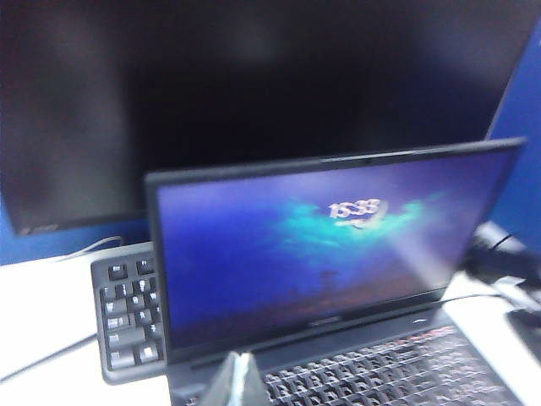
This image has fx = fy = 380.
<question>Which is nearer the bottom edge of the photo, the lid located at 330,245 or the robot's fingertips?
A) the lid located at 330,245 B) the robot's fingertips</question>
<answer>B)</answer>
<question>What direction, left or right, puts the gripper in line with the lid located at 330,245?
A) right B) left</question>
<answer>A)</answer>
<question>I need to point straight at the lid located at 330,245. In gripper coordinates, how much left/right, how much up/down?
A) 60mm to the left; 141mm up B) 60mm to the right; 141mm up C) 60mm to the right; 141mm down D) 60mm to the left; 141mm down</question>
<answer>C)</answer>
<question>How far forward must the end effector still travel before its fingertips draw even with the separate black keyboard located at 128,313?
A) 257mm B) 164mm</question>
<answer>A)</answer>
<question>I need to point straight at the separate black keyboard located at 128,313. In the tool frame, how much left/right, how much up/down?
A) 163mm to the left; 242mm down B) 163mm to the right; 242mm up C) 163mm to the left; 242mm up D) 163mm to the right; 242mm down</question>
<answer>A)</answer>
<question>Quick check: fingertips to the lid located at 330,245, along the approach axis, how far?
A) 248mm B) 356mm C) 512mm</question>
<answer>A)</answer>
